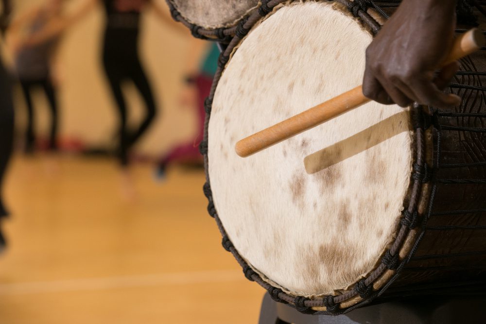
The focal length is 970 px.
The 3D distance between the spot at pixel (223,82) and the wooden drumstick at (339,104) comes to 0.26 m.
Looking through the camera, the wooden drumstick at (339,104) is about 1.27 m away.
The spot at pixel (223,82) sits 1.46 m from the camera.
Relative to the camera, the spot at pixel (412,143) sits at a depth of 1.28 m.
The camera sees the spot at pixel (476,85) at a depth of 1.34 m.
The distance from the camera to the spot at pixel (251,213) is 1.43 m.
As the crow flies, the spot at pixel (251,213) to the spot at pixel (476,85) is 0.37 m.
